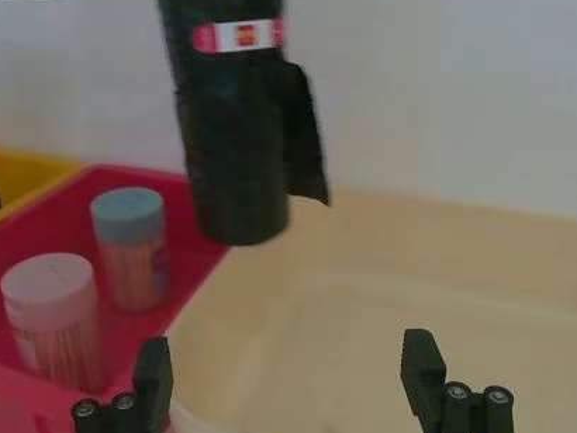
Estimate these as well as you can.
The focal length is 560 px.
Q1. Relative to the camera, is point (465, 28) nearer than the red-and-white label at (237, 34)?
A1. no

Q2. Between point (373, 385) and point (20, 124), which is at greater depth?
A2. point (20, 124)

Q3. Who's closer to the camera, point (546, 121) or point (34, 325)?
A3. point (34, 325)

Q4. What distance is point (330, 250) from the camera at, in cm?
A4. roughly 44.7 centimeters

